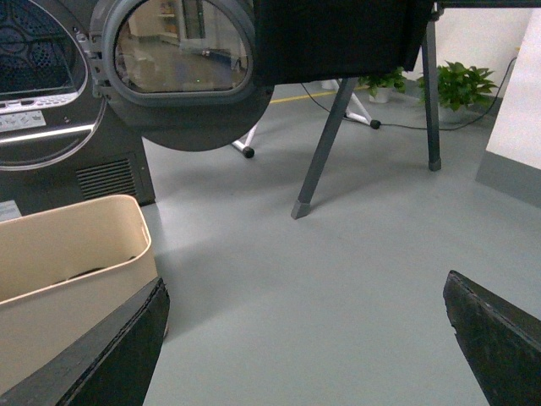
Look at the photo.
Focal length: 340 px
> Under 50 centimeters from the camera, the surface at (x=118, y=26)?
Nope
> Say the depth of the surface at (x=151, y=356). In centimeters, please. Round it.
9 centimeters
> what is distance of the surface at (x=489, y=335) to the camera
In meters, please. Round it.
0.08 meters
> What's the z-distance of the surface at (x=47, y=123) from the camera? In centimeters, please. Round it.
92 centimeters
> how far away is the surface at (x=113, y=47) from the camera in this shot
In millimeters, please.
822 millimeters
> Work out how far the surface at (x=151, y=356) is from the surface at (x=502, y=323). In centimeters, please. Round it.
9 centimeters
